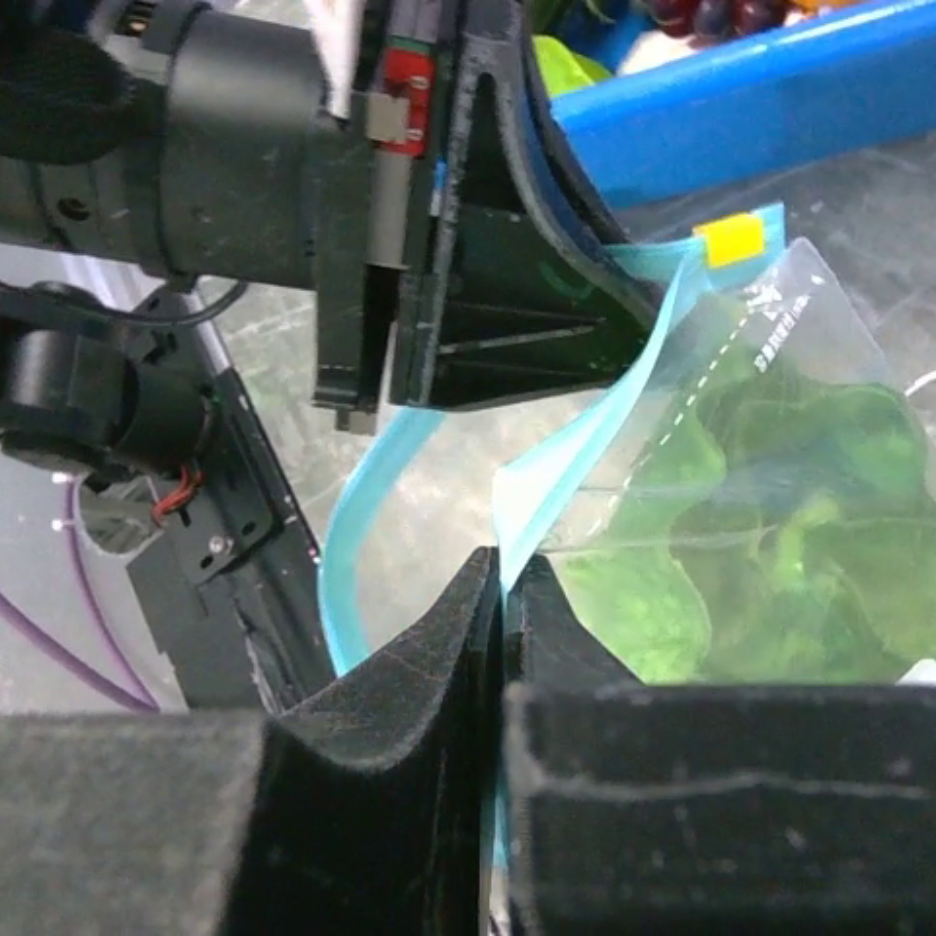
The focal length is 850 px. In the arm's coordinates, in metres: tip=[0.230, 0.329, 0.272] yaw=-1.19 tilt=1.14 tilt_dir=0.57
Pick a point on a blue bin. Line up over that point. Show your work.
Blue bin: pixel (663, 137)
Going straight down, the gripper lands at: (749, 626)
Offset right in the image ≈ -0.012 m
Offset up in the image ≈ 0.202 m
Image right, in the arm's axes = (cos(yaw), sin(yaw)) = (cos(-1.19), sin(-1.19)) = (0.372, -0.928)
Image up, in the arm's axes = (-sin(yaw), cos(yaw)) = (0.928, 0.372)
Move = offset right * image right + offset up * image up = -0.012 * (0.372, -0.928) + 0.202 * (0.928, 0.372) = (0.183, 0.086) m
Goal = tip + move = (0.230, 0.329) + (0.183, 0.086) = (0.413, 0.415) m
Length of the move = sqrt(0.183^2 + 0.086^2) = 0.202 m
Lined up before moving (within 0.02 m)? 0.202 >= 0.02, so no
